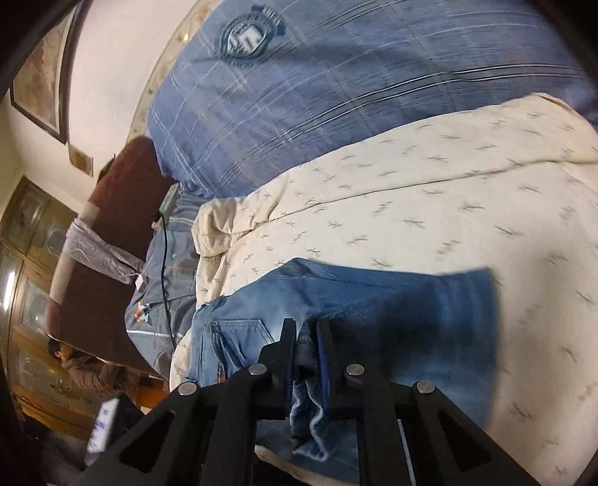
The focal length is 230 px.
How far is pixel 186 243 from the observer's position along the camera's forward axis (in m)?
0.566

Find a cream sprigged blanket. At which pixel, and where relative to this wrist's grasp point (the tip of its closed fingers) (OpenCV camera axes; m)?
(411, 194), offset (0.130, -0.119, 0.117)

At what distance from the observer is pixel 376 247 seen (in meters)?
0.254

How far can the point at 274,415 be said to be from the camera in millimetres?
62

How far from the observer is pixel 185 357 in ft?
1.430

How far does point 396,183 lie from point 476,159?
114 mm

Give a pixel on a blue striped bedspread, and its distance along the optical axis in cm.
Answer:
(336,82), 28.5 cm

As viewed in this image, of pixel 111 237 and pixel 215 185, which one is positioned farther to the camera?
pixel 111 237

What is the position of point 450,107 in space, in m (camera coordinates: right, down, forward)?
(0.223, -0.235, 0.231)

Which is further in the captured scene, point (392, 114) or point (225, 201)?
point (225, 201)

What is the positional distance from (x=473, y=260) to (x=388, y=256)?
0.307ft

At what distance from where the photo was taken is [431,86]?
222 millimetres

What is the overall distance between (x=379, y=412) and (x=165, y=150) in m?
0.785

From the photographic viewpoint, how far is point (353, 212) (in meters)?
0.303

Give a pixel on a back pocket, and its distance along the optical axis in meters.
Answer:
[239, 337], 0.298 meters

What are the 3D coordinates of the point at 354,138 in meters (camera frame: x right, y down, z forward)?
(0.090, -0.219, 0.354)

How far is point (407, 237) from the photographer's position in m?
0.230

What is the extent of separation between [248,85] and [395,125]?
28.5 centimetres

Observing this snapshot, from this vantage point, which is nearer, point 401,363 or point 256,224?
point 401,363

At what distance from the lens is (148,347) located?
0.465m
